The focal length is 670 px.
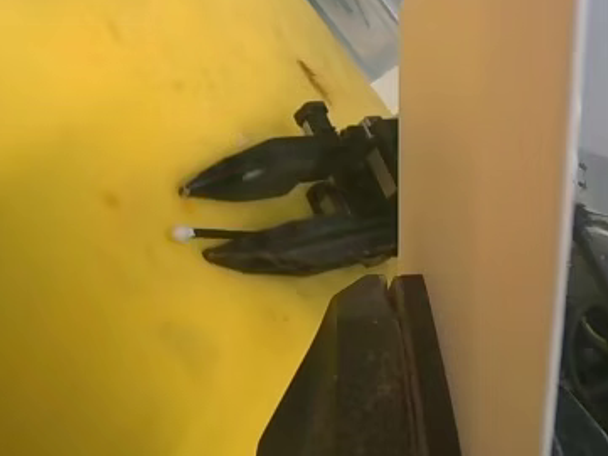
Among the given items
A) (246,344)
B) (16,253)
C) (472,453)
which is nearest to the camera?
(472,453)

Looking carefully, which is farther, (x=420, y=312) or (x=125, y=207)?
(x=125, y=207)

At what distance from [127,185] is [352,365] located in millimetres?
160

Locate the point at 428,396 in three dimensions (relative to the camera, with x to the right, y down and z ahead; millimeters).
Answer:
(12, 16, 63)

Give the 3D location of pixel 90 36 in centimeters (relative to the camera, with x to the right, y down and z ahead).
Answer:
(-7.5, -6.7, 23.8)

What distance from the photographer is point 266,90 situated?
12.68 inches

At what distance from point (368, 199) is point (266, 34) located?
0.14 meters

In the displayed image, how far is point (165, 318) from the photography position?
19.3 centimetres

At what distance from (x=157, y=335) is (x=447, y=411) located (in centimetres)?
13.7

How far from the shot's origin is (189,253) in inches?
8.50

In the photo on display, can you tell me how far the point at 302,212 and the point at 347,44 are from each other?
0.899 feet

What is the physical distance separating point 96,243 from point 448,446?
0.15 meters

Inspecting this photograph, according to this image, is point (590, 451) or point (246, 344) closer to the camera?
point (590, 451)

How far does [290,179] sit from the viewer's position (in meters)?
0.25

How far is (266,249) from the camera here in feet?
0.72

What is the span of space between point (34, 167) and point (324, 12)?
0.36 meters

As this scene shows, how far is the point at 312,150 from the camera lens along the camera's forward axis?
25.4 cm

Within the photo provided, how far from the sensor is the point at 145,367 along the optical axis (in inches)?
6.97

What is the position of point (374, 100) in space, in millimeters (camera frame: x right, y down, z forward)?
(50, -88, 455)

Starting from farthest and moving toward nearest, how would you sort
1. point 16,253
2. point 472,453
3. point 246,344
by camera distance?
point 246,344 → point 16,253 → point 472,453

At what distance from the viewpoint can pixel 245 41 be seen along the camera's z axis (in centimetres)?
33.3

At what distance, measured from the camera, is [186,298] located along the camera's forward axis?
204mm

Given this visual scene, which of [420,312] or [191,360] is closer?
[420,312]
